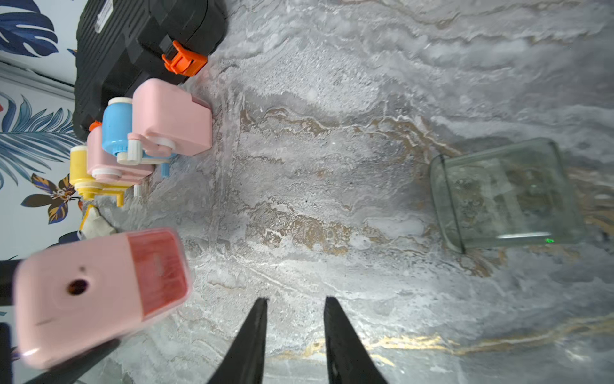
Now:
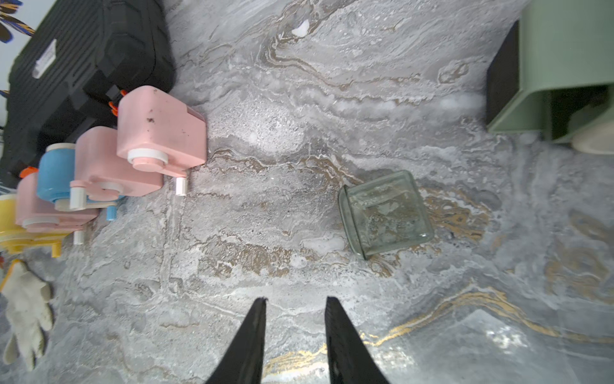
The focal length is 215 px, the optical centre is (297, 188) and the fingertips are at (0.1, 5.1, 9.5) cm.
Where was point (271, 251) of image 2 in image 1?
[327, 226]
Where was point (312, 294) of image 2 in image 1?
[375, 280]
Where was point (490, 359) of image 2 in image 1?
out of view
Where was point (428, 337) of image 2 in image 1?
[538, 362]
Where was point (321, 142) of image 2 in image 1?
[403, 100]
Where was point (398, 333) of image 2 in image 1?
[492, 347]
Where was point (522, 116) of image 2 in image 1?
out of view
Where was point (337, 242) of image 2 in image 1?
[414, 226]
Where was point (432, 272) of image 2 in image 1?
[559, 282]
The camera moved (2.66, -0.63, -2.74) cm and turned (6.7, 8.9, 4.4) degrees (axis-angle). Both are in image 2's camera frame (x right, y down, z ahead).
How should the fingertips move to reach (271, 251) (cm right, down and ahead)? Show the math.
Same point in image 1: (327, 226)
Lens distortion: small
With the camera's turn undone = (327, 226) rotated by (-6.7, -8.9, -4.4) degrees = (298, 251)
Parallax in x = 298 - 271 = 27 px
Pixels from centre = 298 - 297 = 1 px
Depth = (focal length · move right - pixels from centre · move ahead) / parallax = (215 · 2.66 - 1 · (-2.74)) / 27 = (571.9 - (-2.74)) / 27 = 574.64 / 27 = 21.3 cm
Right of the camera ≈ -2.6 cm
Down from the camera ≈ 5.9 cm
From the fingertips = (right, down, depth) - fingertips = (-2.6, 5.9, 21.3) - (0.1, 5.1, 9.5) = (-2.7, 0.8, 11.8) cm
Is that point where the fingertips would close? no
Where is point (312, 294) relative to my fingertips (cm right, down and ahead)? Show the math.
Same point in image 1: (375, 280)
Lens distortion: small
With the camera's turn undone = (375, 280) rotated by (-6.7, -8.9, -4.4) degrees = (350, 301)
Parallax in x = 350 - 312 = 38 px
Pixels from centre = 350 - 297 = 53 px
Depth = (focal length · move right - pixels from centre · move ahead) / parallax = (215 · 2.66 - 53 · (-2.74)) / 38 = (571.9 - (-145.22)) / 38 = 717.12 / 38 = 18.9 cm
Right of the camera ≈ 1.3 cm
Down from the camera ≈ 8.7 cm
From the fingertips = (right, down, depth) - fingertips = (1.3, 8.7, 18.9) - (0.1, 5.1, 9.5) = (1.2, 3.6, 9.4) cm
Is that point where the fingertips would close? no
